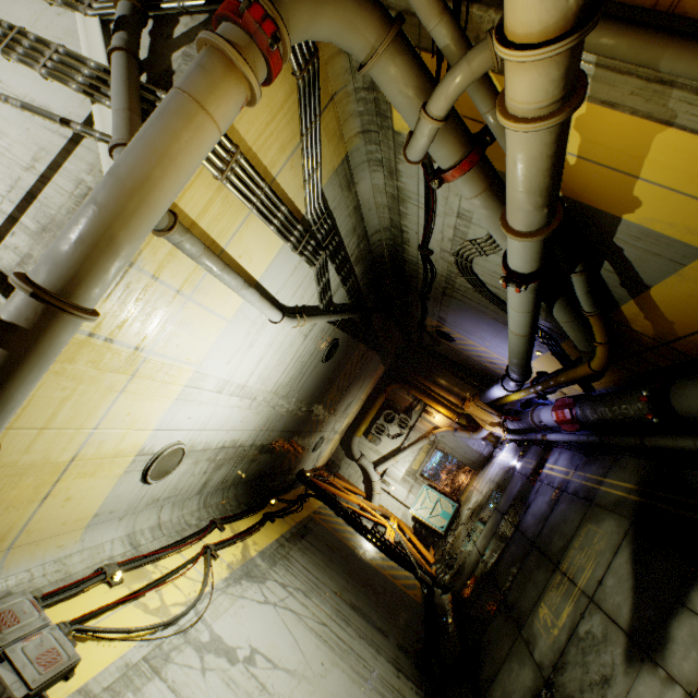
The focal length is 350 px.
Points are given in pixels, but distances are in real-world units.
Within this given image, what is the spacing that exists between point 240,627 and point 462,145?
8050mm

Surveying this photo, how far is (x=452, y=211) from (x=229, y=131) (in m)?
4.13

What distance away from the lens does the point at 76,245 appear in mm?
2785

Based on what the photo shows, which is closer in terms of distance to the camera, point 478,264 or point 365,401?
point 478,264

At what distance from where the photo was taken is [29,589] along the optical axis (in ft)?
14.6

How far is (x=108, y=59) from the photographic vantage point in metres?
3.57

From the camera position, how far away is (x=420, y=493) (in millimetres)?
18453

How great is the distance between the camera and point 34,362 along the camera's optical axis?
9.35 ft

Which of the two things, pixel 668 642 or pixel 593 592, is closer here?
pixel 668 642

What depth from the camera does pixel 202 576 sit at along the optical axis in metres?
6.45

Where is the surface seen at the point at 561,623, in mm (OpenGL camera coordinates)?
(3716, -4805, -6113)

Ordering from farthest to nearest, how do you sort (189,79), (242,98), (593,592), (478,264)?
(478,264) → (593,592) → (242,98) → (189,79)

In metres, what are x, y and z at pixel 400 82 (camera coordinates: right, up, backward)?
(0.56, 2.91, -3.80)

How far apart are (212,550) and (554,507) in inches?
318

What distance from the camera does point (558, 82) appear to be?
249cm

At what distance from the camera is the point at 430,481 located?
2041cm

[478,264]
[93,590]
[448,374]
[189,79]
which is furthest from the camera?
[448,374]

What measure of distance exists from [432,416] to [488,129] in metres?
16.7

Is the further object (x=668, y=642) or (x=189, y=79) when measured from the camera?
(x=668, y=642)

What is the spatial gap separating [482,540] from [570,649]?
6.89m

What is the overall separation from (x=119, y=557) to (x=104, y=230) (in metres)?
5.56

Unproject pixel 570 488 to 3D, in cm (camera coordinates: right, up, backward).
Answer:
(541, -339, -851)

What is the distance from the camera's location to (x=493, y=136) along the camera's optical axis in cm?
418
